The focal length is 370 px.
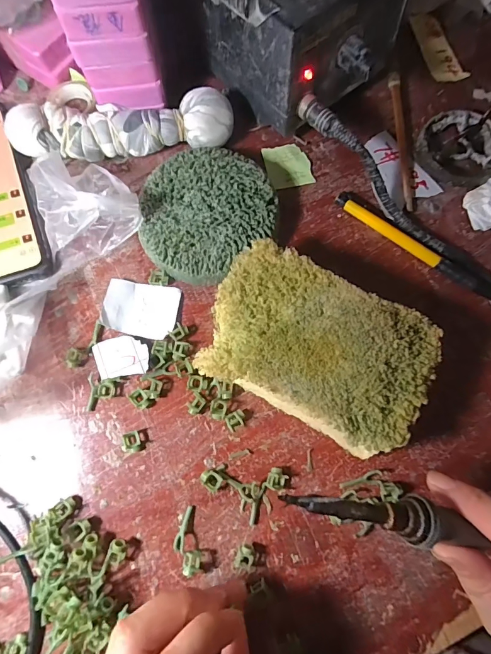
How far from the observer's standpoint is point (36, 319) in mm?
267

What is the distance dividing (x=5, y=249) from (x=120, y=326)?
0.340 feet

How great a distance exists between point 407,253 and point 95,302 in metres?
0.24

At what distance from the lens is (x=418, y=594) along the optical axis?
227 mm

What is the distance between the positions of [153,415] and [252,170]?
190mm

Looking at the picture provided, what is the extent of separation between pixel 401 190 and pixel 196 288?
0.589ft

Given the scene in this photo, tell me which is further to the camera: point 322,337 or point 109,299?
point 109,299

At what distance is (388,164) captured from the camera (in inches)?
11.83

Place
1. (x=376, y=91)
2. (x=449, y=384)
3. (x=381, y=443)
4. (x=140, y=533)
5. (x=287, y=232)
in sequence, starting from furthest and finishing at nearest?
(x=376, y=91) > (x=287, y=232) > (x=449, y=384) > (x=140, y=533) > (x=381, y=443)

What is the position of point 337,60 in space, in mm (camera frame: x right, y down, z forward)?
(66, -192, 267)

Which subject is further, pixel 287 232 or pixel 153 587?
pixel 287 232

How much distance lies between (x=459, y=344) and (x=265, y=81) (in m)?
0.23

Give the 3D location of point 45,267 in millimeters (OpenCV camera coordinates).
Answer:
(-146, -43, 271)

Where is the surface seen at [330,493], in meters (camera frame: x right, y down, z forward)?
(0.055, 0.108, 0.240)

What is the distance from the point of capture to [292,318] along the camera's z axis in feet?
0.74

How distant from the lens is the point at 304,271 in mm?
234

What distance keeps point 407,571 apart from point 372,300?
0.17 meters

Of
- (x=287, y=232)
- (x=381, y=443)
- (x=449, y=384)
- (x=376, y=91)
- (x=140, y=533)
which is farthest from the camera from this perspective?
(x=376, y=91)

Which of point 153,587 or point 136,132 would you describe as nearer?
point 153,587

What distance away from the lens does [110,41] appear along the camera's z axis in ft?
0.81

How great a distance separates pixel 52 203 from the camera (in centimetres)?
24.9

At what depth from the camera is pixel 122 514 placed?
23.6 cm

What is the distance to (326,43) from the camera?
24.9cm
